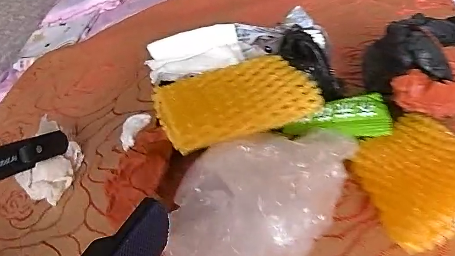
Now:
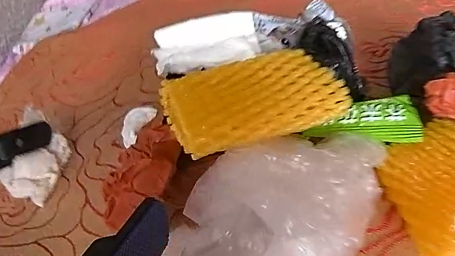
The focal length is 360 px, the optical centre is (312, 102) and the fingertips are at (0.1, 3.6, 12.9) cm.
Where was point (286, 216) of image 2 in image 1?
[265, 205]
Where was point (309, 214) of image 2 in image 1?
[286, 204]
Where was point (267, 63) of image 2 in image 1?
[247, 69]
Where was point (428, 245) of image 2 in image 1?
[397, 229]
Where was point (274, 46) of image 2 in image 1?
[257, 53]
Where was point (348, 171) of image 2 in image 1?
[321, 163]
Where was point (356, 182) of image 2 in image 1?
[329, 172]
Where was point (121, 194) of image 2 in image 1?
[120, 189]
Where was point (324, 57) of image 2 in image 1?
[300, 61]
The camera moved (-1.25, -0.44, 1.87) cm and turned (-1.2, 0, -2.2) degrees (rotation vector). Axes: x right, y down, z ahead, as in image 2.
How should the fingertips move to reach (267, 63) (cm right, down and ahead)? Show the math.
In image 1: (247, 69)
Lens distortion: small
Without the rotation = (247, 69) rotated by (1.2, 0, 2.2) degrees = (248, 59)
Disparity in x = 248 - 267 = -19 px
Pixels from centre = 248 - 312 = -64 px
Depth = (focal length * move right - pixels from centre * move ahead) / disparity = (360 * (-1.25) - (-64) * 1.87) / (-19) = (-450 - (-119.68)) / (-19) = -330.32 / (-19) = 17.4 cm
Right of the camera = (x - centre x) * depth / focal length = (267 - 312) * 17.4 / 360 = -2.2 cm
Down from the camera = (y - centre y) * depth / focal length = (63 - 102) * 17.4 / 360 = -1.9 cm
From the fingertips = (right, down, depth) - fingertips = (-2.2, -1.9, 17.4) - (0.1, 3.6, 12.9) = (-2.3, -5.5, 4.5) cm
Is that point where the fingertips would close? no
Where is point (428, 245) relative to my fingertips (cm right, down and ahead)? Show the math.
In image 1: (397, 229)
Lens distortion: too large to triangulate
Depth by eye ≈ 14.1 cm
Right of the camera ≈ 5.0 cm
Down from the camera ≈ 6.2 cm
From the fingertips = (right, down, depth) - fingertips = (5.0, 6.2, 14.1) - (0.1, 3.6, 12.9) = (4.9, 2.6, 1.2) cm
Is that point where the fingertips would close? no
